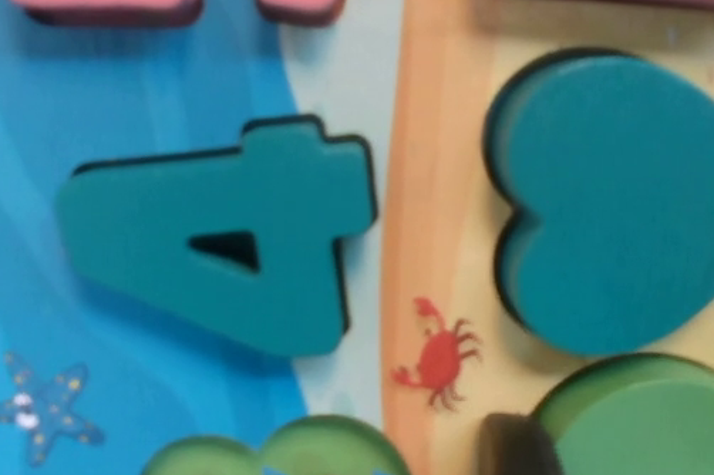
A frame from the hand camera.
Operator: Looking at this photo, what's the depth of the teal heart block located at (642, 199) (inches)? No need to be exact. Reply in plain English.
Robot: The picture puts the teal heart block located at (642, 199) at a depth of 4 inches.
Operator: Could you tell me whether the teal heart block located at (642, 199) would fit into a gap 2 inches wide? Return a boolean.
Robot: True
